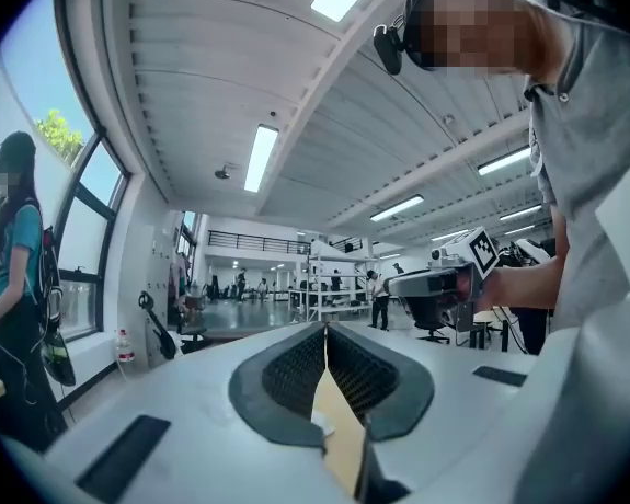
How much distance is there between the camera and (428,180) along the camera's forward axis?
2.371m

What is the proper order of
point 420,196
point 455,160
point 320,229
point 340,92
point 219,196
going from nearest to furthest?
1. point 340,92
2. point 455,160
3. point 420,196
4. point 219,196
5. point 320,229

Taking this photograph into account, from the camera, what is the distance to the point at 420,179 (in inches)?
85.36

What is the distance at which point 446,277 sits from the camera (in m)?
0.195

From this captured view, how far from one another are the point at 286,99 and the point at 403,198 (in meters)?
2.844

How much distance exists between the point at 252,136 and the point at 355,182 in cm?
177.0

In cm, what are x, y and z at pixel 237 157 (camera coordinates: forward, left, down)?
(200.4, 111.1, -131.6)

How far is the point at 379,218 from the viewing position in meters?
3.285

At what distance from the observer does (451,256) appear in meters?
0.220

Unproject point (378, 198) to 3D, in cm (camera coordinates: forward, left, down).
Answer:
(292.5, -121.3, -101.0)

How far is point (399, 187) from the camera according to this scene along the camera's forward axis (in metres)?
2.505

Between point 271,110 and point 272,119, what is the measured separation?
0.128 metres

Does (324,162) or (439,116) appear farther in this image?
(324,162)

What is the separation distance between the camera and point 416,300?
243 mm

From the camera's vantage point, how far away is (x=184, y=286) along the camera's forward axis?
3120 millimetres

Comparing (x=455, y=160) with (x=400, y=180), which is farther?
(x=400, y=180)

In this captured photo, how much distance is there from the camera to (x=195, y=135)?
4.990ft

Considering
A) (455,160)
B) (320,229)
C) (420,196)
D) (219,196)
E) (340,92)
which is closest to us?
(340,92)

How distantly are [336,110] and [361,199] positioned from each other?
6.662 feet

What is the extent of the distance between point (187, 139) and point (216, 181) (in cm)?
98.5

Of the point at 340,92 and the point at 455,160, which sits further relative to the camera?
the point at 455,160

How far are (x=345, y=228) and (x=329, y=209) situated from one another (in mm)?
941

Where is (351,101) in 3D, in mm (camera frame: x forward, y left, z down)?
(1238, -344, -1484)
